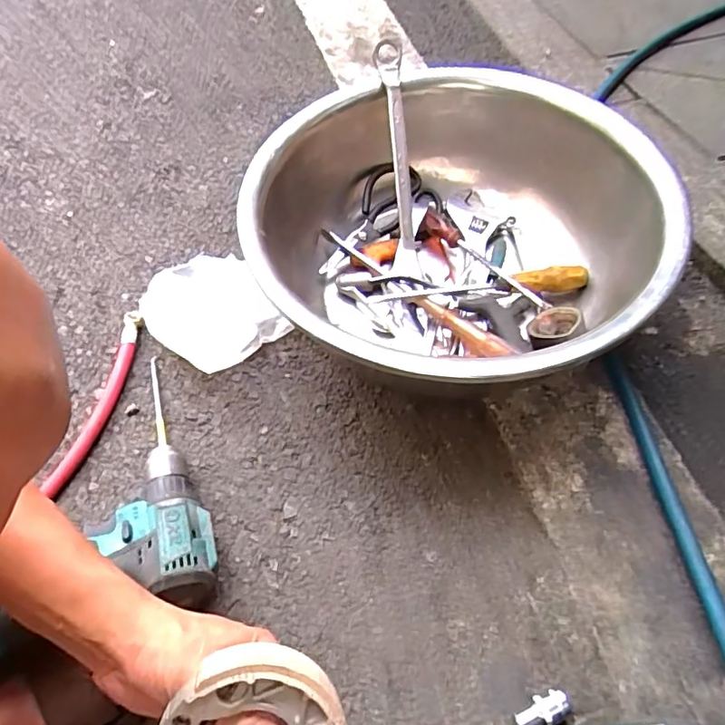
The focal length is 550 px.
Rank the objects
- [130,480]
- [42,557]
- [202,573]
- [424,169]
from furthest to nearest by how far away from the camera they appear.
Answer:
[424,169]
[130,480]
[202,573]
[42,557]

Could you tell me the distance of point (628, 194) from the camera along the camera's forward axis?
590mm

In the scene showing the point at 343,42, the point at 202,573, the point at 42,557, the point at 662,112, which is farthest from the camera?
the point at 343,42

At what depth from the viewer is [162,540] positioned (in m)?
0.443

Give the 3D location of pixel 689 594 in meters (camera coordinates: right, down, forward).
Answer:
(0.271, 0.192, 0.457)

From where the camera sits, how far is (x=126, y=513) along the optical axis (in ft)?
1.522

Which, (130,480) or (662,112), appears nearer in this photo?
(130,480)

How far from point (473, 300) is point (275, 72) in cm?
57.6

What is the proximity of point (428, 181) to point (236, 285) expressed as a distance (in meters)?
0.290

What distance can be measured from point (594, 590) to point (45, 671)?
0.431 m

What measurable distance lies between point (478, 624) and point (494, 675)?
0.037 meters

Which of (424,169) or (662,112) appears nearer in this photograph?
(424,169)

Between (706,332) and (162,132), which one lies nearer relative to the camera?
(706,332)

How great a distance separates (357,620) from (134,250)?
0.516 metres

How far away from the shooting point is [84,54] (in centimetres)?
94.0

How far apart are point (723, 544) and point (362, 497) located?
1.041 ft

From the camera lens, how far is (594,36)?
0.987 metres

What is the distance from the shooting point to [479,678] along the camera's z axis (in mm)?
435

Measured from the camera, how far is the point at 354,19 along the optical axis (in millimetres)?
1018

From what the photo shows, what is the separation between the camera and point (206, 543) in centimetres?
46.0

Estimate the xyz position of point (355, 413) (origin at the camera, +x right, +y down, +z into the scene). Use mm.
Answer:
(-7, 53, 568)

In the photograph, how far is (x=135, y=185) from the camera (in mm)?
771

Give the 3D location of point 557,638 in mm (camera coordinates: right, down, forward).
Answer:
(159, 225, 448)
